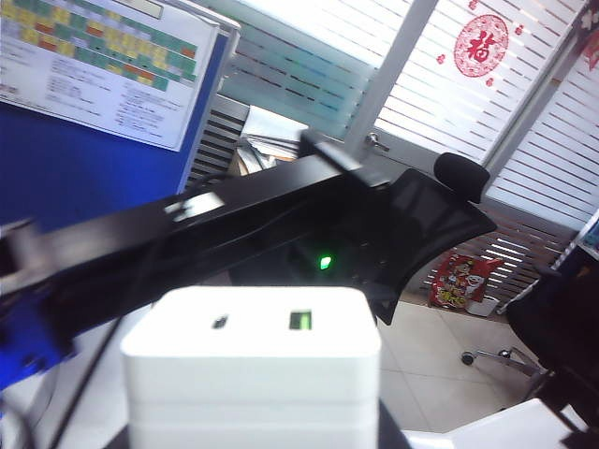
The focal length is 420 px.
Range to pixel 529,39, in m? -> About 1.99 meters
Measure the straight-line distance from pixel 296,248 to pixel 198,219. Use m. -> About 0.07 meters
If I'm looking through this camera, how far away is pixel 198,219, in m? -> About 0.25 meters
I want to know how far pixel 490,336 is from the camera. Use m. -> About 2.70 meters
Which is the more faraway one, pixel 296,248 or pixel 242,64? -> Pixel 242,64
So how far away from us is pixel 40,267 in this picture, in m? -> About 0.21 meters
